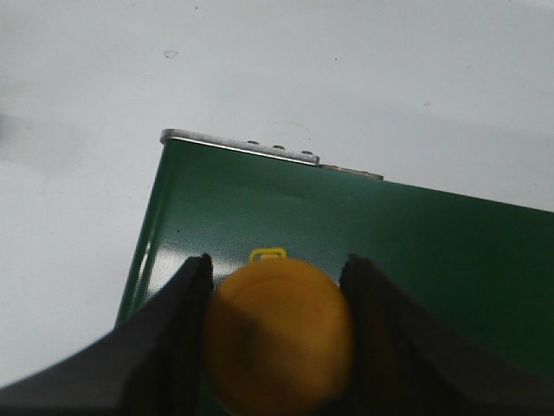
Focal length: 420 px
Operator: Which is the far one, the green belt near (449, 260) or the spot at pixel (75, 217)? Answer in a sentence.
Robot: The spot at pixel (75, 217) is further away.
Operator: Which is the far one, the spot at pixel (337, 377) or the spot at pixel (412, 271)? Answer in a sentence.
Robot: The spot at pixel (412, 271) is further away.
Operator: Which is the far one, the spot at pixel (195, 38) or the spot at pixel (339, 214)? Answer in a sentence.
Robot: The spot at pixel (195, 38) is further away.
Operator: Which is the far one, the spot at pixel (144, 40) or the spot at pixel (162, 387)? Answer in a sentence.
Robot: The spot at pixel (144, 40) is further away.
